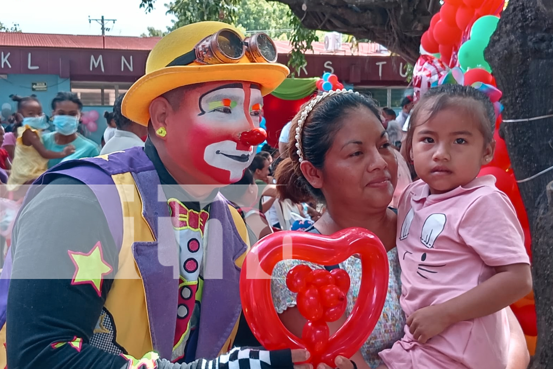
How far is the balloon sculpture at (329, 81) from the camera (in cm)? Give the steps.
Endpoints: (315, 85), (343, 85)
Real span ≈ 27.2 cm
Span in the image = 343 - 315 = 28 px
Focal length ≈ 530 px
Distance = focal length · real span / span in the image = 530 · 27.2 / 28 = 514.9 cm
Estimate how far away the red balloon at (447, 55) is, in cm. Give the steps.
Endpoints: (448, 45), (448, 65)
Real span ≈ 17.1 cm
Span in the image = 65 - 45 = 20 px
Distance = focal length · real span / span in the image = 530 · 17.1 / 20 = 453.1 cm
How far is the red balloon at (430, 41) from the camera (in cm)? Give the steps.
Endpoints: (425, 31), (438, 52)
Real span ≈ 21.8 cm
Span in the image = √((438 - 425)² + (52 - 31)²) = 25 px
Distance = focal length · real span / span in the image = 530 · 21.8 / 25 = 462.2 cm
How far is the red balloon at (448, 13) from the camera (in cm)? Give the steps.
Endpoints: (448, 3), (448, 25)
Real span ≈ 16.7 cm
Span in the image = 25 - 3 = 22 px
Distance = focal length · real span / span in the image = 530 · 16.7 / 22 = 402.3 cm
